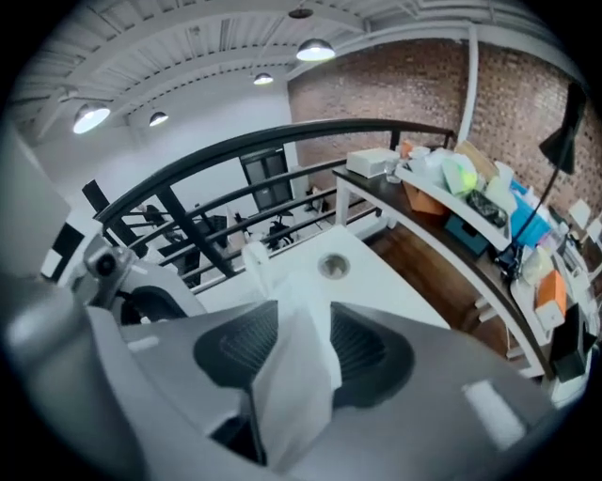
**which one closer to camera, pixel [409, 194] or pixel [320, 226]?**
Pixel [409, 194] is nearer.

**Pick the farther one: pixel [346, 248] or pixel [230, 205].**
Pixel [230, 205].

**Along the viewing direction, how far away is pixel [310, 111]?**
I'd estimate 364.7 centimetres.

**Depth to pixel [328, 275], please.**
Roughly 27.3 centimetres.

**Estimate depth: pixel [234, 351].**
Close to 6.6 centimetres.

